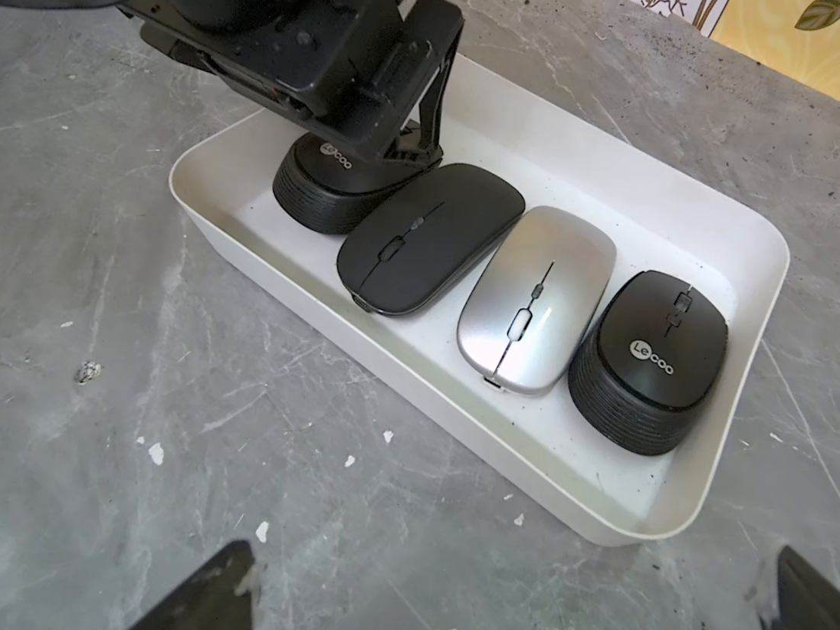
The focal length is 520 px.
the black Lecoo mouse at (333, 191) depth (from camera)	26.9 cm
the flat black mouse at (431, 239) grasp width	6.0 cm
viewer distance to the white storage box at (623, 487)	22.5 cm
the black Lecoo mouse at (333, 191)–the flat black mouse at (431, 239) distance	5.6 cm
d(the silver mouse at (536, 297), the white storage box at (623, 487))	8.8 cm
